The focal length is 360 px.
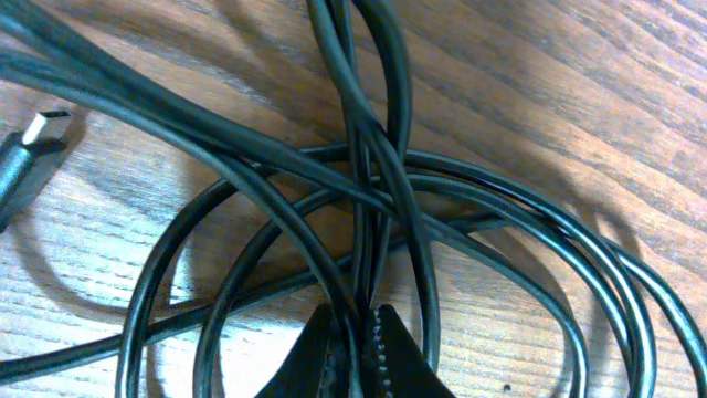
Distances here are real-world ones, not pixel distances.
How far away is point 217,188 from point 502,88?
7.9 cm

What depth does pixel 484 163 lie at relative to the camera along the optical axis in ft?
0.328

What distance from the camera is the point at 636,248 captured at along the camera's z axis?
115 mm

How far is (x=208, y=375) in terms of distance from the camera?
0.094 m

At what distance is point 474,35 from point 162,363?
0.390 ft

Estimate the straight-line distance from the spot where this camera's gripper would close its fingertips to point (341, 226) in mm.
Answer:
27

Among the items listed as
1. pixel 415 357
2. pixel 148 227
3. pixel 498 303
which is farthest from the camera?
pixel 498 303

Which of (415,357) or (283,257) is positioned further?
(283,257)

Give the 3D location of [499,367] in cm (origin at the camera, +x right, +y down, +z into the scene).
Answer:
(4.6, 5.4, 11.5)

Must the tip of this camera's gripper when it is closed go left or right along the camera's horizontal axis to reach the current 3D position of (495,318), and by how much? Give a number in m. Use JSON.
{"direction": "right", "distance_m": 0.044}

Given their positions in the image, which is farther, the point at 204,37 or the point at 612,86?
the point at 612,86

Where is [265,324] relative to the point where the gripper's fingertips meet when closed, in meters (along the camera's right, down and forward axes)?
(-0.024, 0.000, 0.002)

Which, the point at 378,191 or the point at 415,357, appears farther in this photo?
the point at 378,191

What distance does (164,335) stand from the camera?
0.091 m

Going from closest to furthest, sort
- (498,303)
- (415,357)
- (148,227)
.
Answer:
(415,357) → (148,227) → (498,303)

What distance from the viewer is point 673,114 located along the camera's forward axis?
108mm

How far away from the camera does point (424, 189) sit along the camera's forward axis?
0.094 metres

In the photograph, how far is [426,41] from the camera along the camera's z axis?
91 mm

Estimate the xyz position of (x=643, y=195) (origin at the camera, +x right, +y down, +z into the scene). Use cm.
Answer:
(9.0, -0.1, 11.2)

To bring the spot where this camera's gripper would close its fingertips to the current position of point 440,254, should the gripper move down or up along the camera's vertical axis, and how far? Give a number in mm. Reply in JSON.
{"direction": "up", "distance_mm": 18}

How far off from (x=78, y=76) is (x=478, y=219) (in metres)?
0.100

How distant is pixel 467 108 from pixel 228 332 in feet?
0.289

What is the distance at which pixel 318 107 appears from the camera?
8.9 cm

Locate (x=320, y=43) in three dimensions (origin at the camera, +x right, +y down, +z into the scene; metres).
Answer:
(-0.008, -0.037, 0.084)

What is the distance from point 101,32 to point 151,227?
45 mm

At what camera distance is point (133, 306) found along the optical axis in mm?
87

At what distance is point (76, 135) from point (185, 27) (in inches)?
1.37
